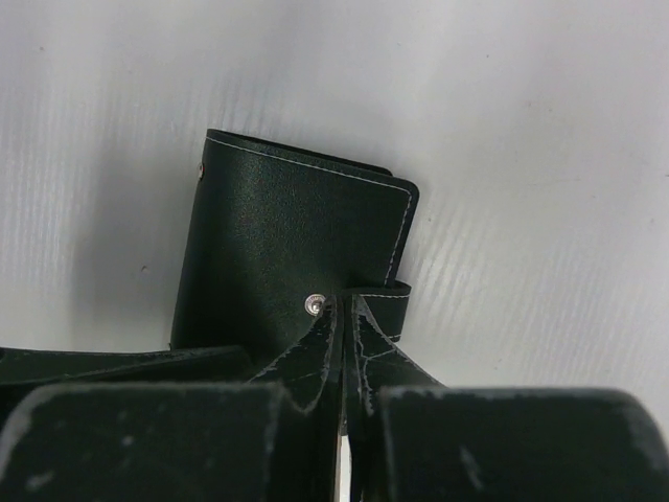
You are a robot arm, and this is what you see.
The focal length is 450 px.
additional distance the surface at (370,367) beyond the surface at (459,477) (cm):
6
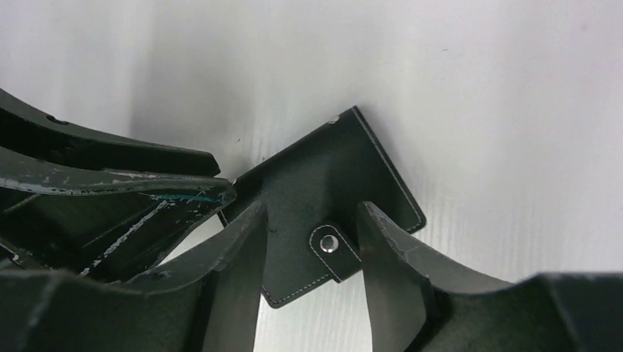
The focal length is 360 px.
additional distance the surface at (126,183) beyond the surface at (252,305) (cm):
3
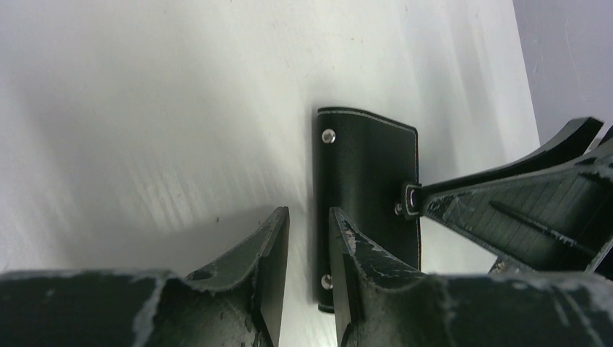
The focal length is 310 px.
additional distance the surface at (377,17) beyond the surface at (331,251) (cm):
7
